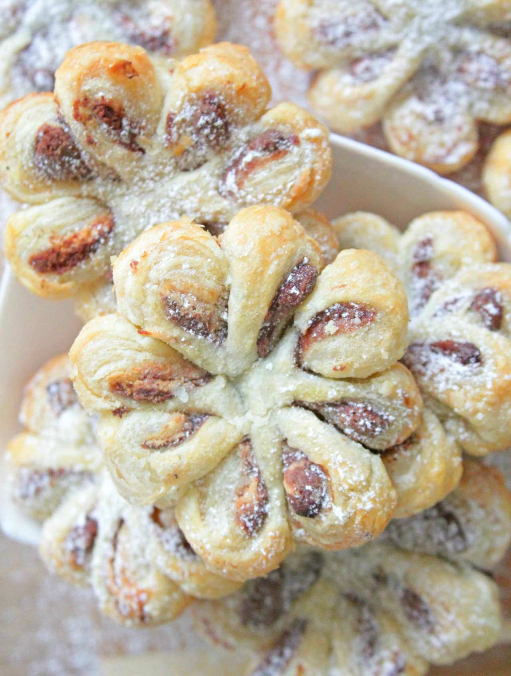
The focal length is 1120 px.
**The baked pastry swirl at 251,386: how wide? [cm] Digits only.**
9.5

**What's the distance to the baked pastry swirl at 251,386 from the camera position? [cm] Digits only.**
29.9

